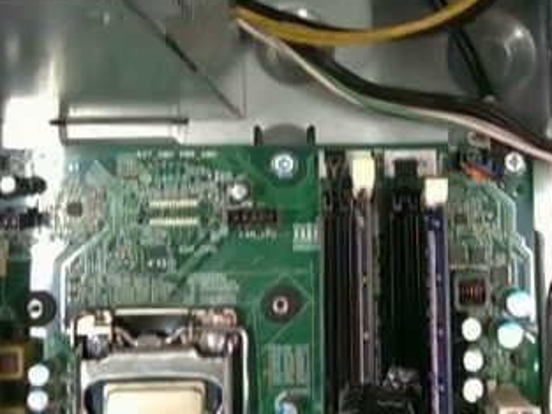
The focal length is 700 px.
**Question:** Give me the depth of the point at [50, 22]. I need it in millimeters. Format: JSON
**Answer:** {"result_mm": 94}

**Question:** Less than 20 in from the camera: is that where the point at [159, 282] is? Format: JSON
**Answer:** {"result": true}

